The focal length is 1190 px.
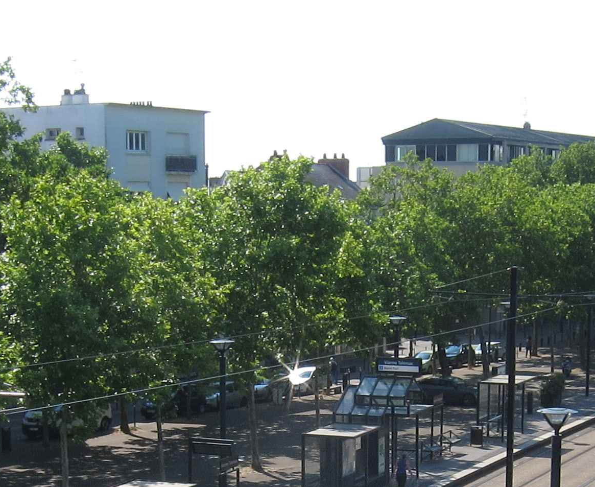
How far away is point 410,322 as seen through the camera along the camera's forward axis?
166 feet

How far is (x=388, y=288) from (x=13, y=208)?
66.2 feet

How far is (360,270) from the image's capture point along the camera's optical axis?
4059cm

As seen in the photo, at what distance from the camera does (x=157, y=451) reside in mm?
40132

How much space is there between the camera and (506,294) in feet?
188

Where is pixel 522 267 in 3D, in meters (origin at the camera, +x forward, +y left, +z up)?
(57.83, -10.72, -1.17)

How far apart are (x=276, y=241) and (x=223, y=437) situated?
877 cm

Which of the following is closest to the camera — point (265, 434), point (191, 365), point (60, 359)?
point (60, 359)

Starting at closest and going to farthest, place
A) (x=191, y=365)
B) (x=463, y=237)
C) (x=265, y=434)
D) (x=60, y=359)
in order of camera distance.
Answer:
(x=60, y=359) < (x=191, y=365) < (x=265, y=434) < (x=463, y=237)

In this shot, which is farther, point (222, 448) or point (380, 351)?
point (380, 351)

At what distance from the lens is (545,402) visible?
48.6 meters

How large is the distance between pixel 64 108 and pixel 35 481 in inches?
1694

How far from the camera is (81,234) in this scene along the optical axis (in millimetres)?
29550

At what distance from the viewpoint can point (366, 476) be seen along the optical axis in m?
33.5

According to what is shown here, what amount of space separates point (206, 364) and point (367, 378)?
16.7 ft

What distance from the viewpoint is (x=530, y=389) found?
165 ft

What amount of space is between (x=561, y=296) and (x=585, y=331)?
2.73 m

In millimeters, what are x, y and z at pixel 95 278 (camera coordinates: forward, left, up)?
(29245, 5006, -868)

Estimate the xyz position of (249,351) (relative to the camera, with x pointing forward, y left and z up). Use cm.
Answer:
(3717, 151, -340)

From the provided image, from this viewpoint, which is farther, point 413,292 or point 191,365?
point 413,292

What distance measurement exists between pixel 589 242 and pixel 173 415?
2678cm

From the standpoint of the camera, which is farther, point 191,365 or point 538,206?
point 538,206

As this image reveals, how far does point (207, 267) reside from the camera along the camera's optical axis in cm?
3815
